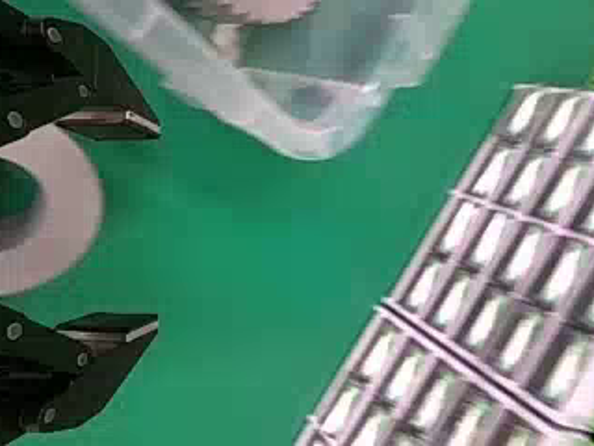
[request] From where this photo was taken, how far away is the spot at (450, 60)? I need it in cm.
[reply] It's roughly 41.6 cm from the lens.
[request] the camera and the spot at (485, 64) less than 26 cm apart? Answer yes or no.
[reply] no
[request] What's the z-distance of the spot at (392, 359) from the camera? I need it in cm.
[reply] About 45.2 cm from the camera.
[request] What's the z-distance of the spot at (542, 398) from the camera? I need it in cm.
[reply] Estimated at 34.1 cm.
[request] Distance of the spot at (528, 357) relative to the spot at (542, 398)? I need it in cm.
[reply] It's about 3.7 cm.
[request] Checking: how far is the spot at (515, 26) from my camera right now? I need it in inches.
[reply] Maybe 17.8 in.
